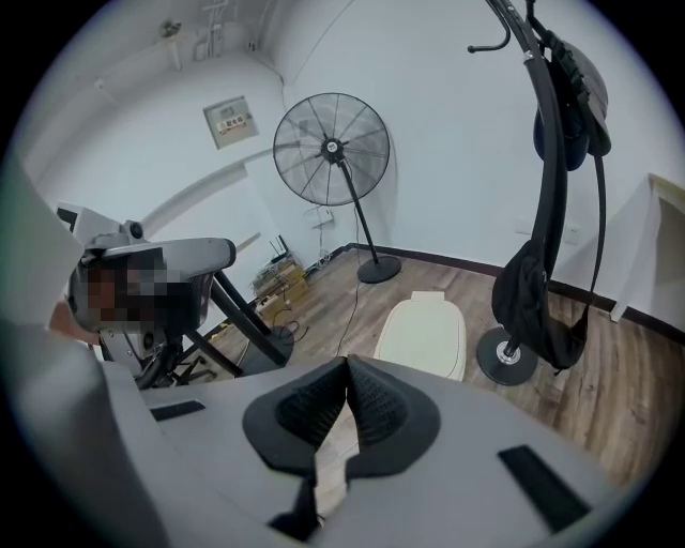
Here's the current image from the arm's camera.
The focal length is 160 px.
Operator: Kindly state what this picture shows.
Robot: The picture shows a fisheye view from a gripper of a white-walled room containing a pedestal fan, a stand hung with caps and a bag, and a pale flat object on the floor.
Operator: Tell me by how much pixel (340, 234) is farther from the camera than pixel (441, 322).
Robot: 1741 mm
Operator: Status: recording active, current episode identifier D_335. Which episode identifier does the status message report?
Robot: The reported episode identifier is D_335.
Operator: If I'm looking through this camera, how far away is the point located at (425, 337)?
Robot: 381 mm
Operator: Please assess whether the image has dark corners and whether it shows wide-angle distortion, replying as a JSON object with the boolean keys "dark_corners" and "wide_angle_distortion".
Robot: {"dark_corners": true, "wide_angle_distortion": true}
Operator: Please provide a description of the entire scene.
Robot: The view shows a room with white walls and a wood-patterned floor, seen past a grey device with black gripper jaws in the foreground. A black pedestal fan stands near the far wall, and a dark stand holding caps and a black bag is on the right. A pale, rounded flat object lies on the floor, while a grey and black device with a pixelated area appears on the left.
